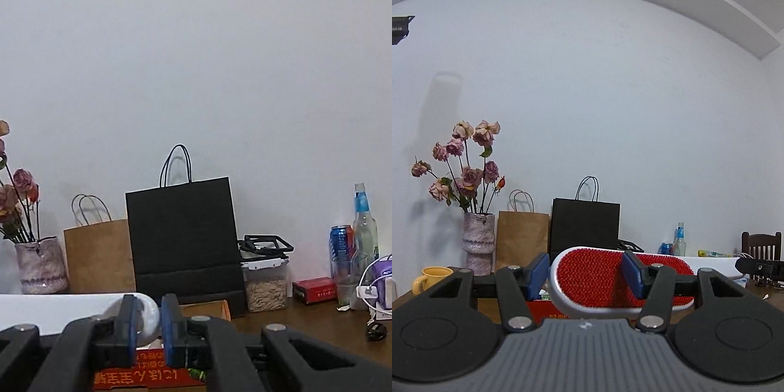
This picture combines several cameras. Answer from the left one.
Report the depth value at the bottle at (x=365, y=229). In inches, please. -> 31.8 in.
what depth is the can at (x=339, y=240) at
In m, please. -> It's roughly 0.816 m from the lens.
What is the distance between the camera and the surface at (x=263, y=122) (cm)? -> Estimated at 88.8 cm.
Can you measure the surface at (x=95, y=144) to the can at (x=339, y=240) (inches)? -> Roughly 27.7 in.
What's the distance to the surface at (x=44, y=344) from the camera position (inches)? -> Close to 3.2 in.
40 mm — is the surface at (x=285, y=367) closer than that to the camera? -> No.
